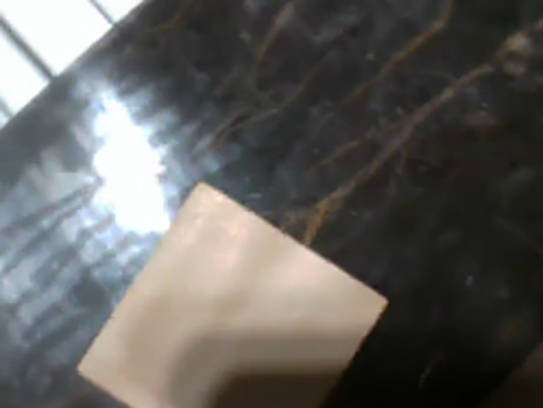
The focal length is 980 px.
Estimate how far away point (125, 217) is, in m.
0.316
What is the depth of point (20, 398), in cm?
31.2
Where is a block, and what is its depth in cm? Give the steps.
Pixel: (240, 321)
Edges: (137, 274), (324, 396)
Size in pixels = √((324 − 137)² + (396 − 274)²) = 223 px
Real size ≈ 5.7 cm
Distance from the camera = focal length × real size ÷ size in pixels = 980 × 5.7 ÷ 223 = 25.0 cm
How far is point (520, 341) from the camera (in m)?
0.312
